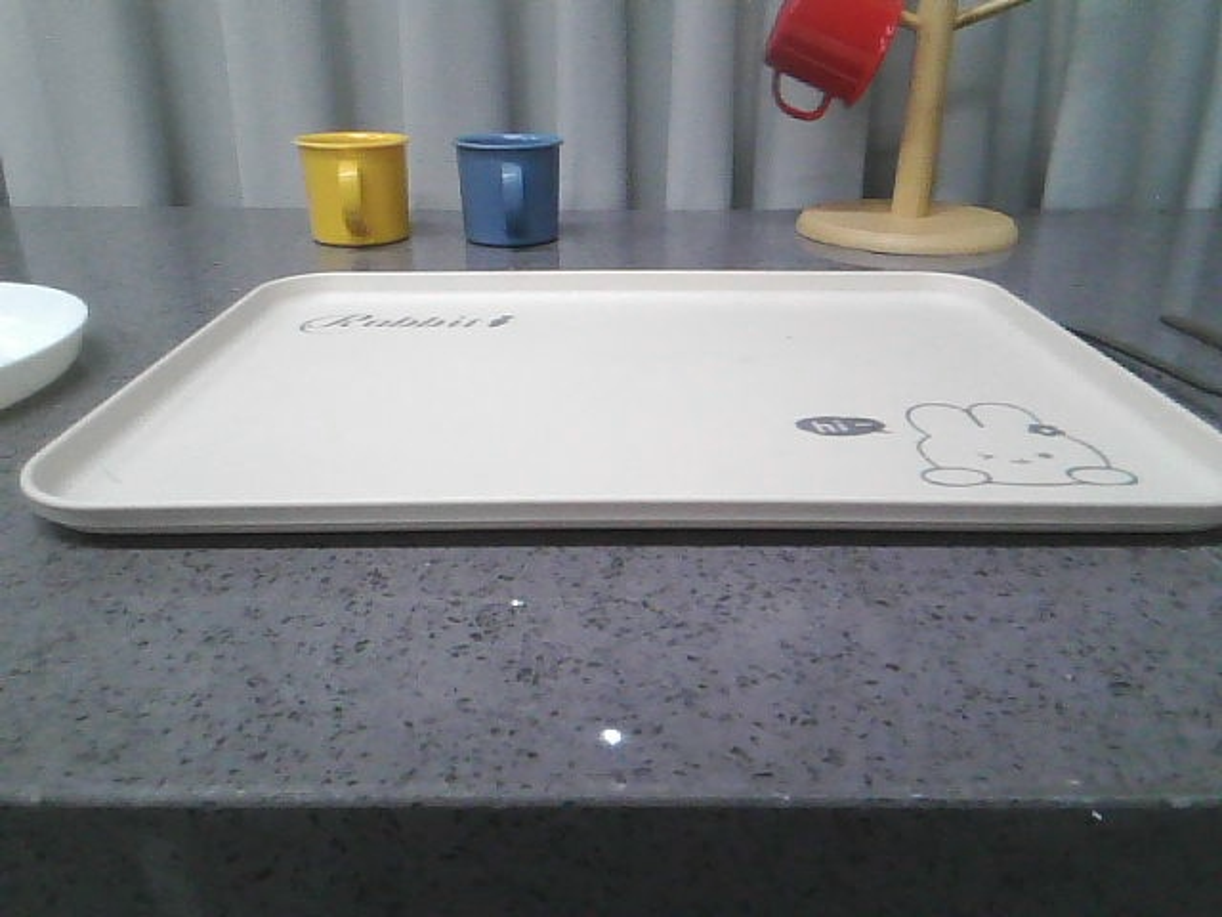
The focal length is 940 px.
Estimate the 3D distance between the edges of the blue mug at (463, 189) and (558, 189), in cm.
6.4
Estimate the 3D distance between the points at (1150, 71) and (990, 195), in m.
0.172
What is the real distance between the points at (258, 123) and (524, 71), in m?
0.222
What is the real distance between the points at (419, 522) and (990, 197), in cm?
71.3
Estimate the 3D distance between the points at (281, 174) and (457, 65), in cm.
16.9
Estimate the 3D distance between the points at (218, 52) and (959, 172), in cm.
62.5
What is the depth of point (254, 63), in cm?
72.6
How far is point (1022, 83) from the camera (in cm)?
78.5
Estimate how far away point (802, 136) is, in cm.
75.8
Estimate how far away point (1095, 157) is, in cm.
75.8
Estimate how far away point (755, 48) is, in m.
0.791
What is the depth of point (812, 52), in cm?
61.0
